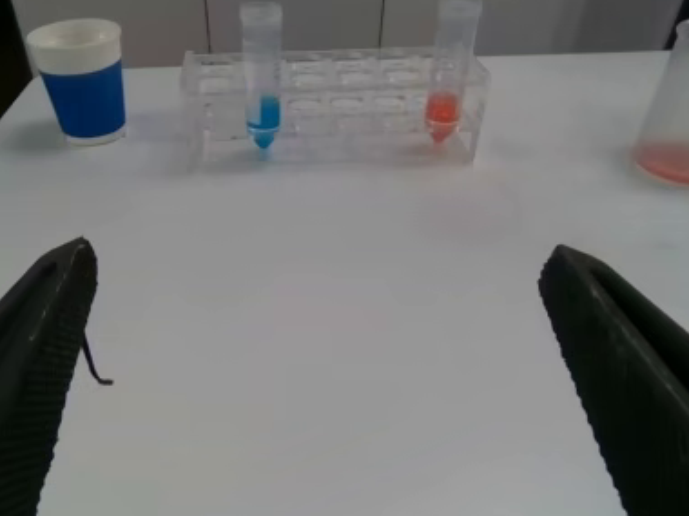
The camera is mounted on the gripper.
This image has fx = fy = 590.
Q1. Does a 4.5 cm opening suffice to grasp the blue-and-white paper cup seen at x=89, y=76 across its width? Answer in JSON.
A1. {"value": false}

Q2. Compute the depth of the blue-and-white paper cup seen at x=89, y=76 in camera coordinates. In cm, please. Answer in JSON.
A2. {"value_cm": 48.4}

